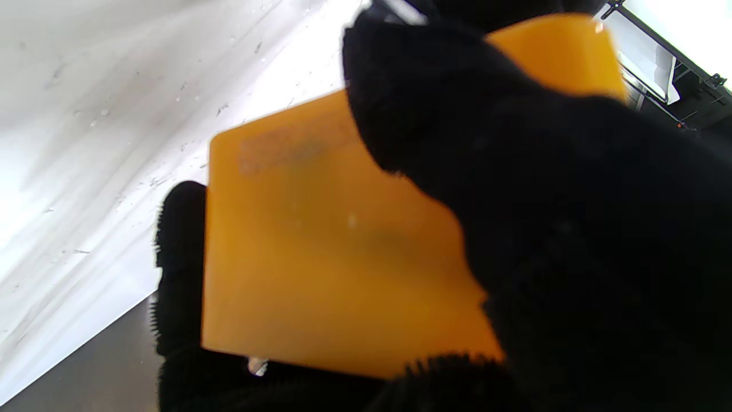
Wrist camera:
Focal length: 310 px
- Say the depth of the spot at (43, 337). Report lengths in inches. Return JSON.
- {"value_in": 12.5}
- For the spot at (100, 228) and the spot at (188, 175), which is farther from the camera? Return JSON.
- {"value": "spot at (188, 175)"}
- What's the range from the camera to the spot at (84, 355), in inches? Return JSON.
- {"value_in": 15.3}
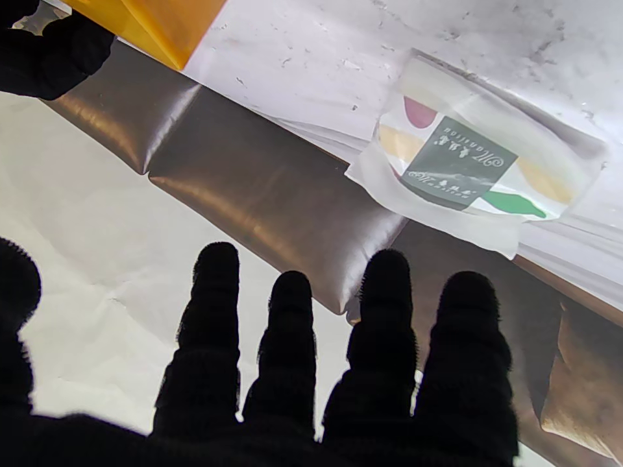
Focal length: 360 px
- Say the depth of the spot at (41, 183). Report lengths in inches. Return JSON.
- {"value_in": 22.5}
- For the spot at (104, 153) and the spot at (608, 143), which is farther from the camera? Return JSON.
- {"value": "spot at (104, 153)"}
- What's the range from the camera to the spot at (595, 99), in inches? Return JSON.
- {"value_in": 6.6}
